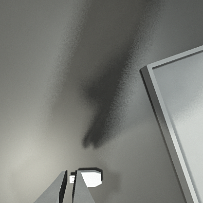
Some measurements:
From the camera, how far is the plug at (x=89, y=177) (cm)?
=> 18.9cm
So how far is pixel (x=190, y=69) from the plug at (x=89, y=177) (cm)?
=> 13.5cm
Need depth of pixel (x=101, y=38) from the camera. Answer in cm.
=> 19.4cm
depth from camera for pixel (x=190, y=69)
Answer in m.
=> 0.195m
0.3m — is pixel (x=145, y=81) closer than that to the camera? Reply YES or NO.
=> YES
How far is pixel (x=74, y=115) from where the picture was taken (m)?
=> 0.195m
